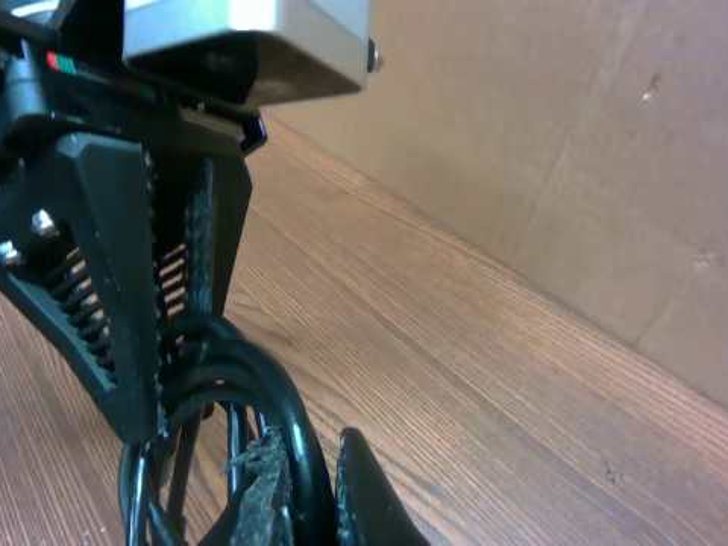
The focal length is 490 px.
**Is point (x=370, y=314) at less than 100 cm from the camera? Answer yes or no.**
Yes.

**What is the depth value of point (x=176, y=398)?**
Approx. 13.2 cm.

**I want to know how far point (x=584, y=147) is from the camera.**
Approx. 45.6 cm.

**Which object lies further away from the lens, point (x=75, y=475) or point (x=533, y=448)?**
Point (x=533, y=448).

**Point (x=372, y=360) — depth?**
Approx. 45.9 cm.

